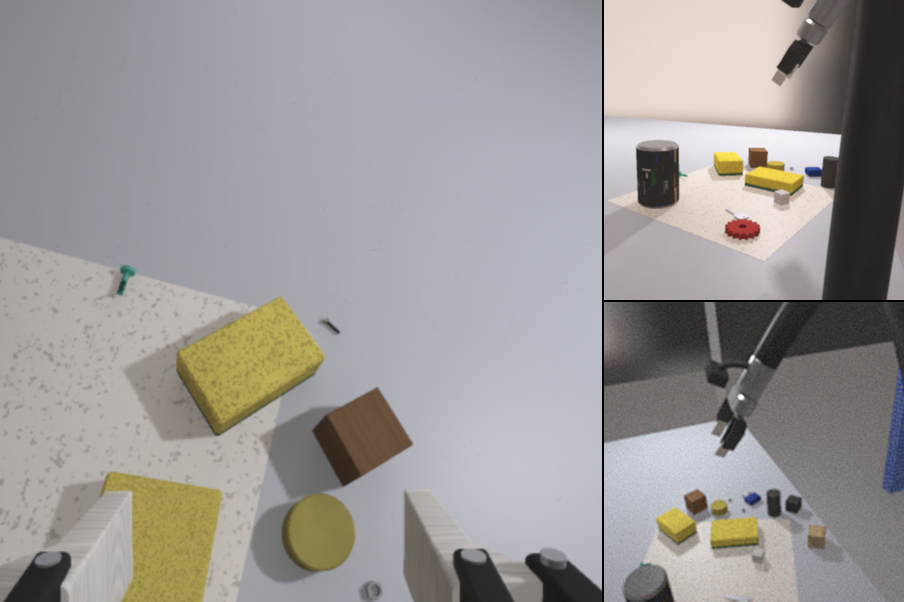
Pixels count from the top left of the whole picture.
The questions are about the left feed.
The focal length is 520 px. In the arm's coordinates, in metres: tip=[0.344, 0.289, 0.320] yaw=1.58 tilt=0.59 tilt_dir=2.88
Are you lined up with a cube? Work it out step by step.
Cube: pixel (361, 436)
Going straight down, the gripper lands at: (216, 562)
Gap right in the image ~ 0.087 m
Gap up in the image ~ 0.070 m
Image right, in the arm's axes = (cos(yaw), sin(yaw)) = (cos(1.58), sin(1.58)) = (-0.009, 1.000)
Image up, in the arm's axes = (-sin(yaw), cos(yaw)) = (-1.000, -0.009)
Move = gap right * image right + gap up * image up = 0.087 * (-0.009, 1.000) + 0.070 * (-1.000, -0.009) = (-0.071, 0.086) m
Target = tip + move = (0.344, 0.289) + (-0.071, 0.086) = (0.273, 0.375) m
Length of the move = sqrt((-0.071)**2 + 0.086**2) = 0.112 m
Lined up (within 0.02 m)? 0.112 >= 0.02, so no
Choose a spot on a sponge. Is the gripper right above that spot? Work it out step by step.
Sponge: pixel (166, 551)
Going straight down, the gripper lands at: (216, 562)
Gap right in the image ~ -0.031 m
Gap up in the image ~ 0.005 m
Image right, in the arm's axes = (cos(yaw), sin(yaw)) = (cos(1.58), sin(1.58)) = (-0.009, 1.000)
Image up, in the arm's axes = (-sin(yaw), cos(yaw)) = (-1.000, -0.009)
Move = gap right * image right + gap up * image up = -0.031 * (-0.009, 1.000) + 0.005 * (-1.000, -0.009) = (-0.005, -0.031) m
Target = tip + move = (0.344, 0.289) + (-0.005, -0.031) = (0.339, 0.258) m
Length of the move = sqrt((-0.005)**2 + (-0.031)**2) = 0.031 m
Lined up (within 0.02 m)? 0.031 >= 0.02, so no
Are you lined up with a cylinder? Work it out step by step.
Cylinder: pixel (317, 533)
Going straight down, the gripper lands at: (216, 562)
Gap right in the image ~ 0.061 m
Gap up in the image ~ 0.015 m
Image right, in the arm's axes = (cos(yaw), sin(yaw)) = (cos(1.58), sin(1.58)) = (-0.009, 1.000)
Image up, in the arm's axes = (-sin(yaw), cos(yaw)) = (-1.000, -0.009)
Move = gap right * image right + gap up * image up = 0.061 * (-0.009, 1.000) + 0.015 * (-1.000, -0.009) = (-0.016, 0.061) m
Target = tip + move = (0.344, 0.289) + (-0.016, 0.061) = (0.328, 0.350) m
Length of the move = sqrt((-0.016)**2 + 0.061**2) = 0.063 m
Lined up (within 0.02 m)? 0.063 >= 0.02, so no
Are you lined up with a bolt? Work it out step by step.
Bolt: pixel (126, 275)
Going straight down, the gripper lands at: (216, 562)
Gap right in the image ~ -0.083 m
Gap up in the image ~ 0.198 m
Image right, in the arm's axes = (cos(yaw), sin(yaw)) = (cos(1.58), sin(1.58)) = (-0.009, 1.000)
Image up, in the arm's axes = (-sin(yaw), cos(yaw)) = (-1.000, -0.009)
Move = gap right * image right + gap up * image up = -0.083 * (-0.009, 1.000) + 0.198 * (-1.000, -0.009) = (-0.197, -0.085) m
Target = tip + move = (0.344, 0.289) + (-0.197, -0.085) = (0.147, 0.204) m
Length of the move = sqrt((-0.197)**2 + (-0.085)**2) = 0.215 m
Lined up (within 0.02 m)? 0.215 >= 0.02, so no
